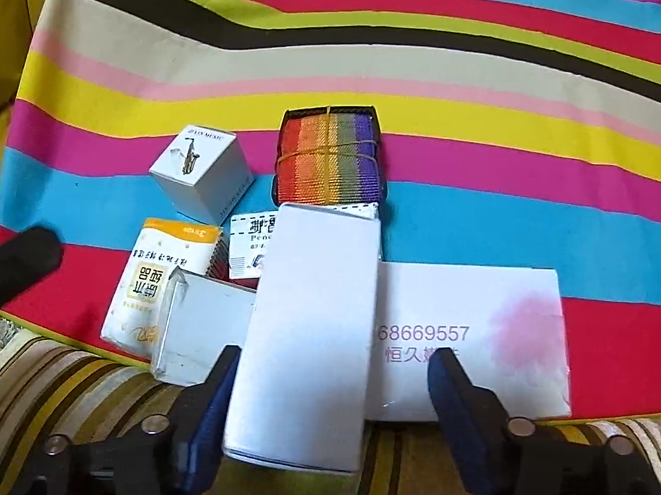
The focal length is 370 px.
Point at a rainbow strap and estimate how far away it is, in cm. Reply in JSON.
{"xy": [328, 157], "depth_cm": 18.7}
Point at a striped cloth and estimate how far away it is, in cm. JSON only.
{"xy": [462, 95], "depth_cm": 25.4}
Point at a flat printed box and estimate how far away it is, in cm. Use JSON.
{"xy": [469, 339], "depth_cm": 13.3}
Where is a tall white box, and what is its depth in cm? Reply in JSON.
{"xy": [307, 339], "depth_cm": 10.1}
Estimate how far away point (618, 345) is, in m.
0.15
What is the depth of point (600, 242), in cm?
18.3
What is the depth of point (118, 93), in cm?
27.6
